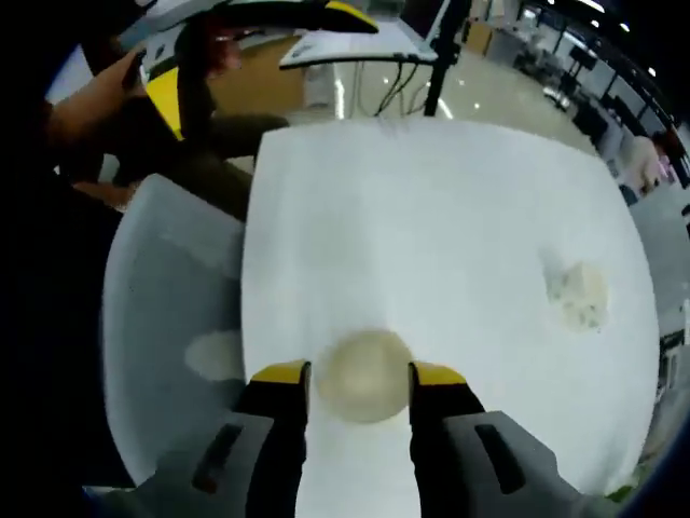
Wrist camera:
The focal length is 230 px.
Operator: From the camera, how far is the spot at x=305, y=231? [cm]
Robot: 29.9
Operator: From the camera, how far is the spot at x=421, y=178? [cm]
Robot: 33.1
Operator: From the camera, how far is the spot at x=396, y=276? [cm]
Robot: 27.6
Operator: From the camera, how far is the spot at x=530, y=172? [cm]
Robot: 35.2
